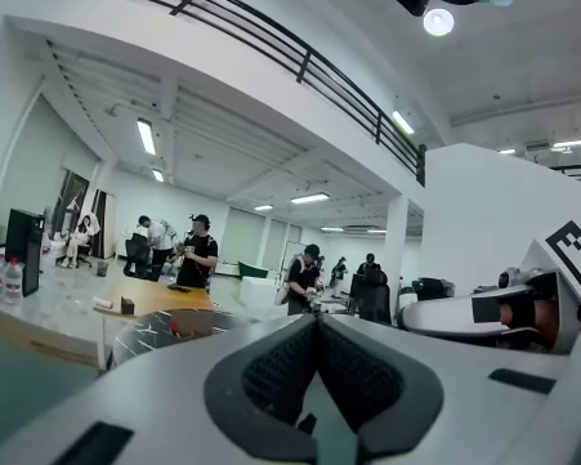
If I'm looking through this camera, how far away is the spot at pixel 229,104, in metres? 2.1m
how far the spot at pixel 387,187 from the spot at pixel 144,191
(Unit: metres) 7.1m
What's the camera's distance to the spot at pixel 387,187, in metres? 2.9m
How far off is the spot at pixel 464,171 from the spot at pixel 291,120, in metres? 3.7m
Estimate the camera's range to the spot at pixel 464,171. (Unit: metres) 2.9m
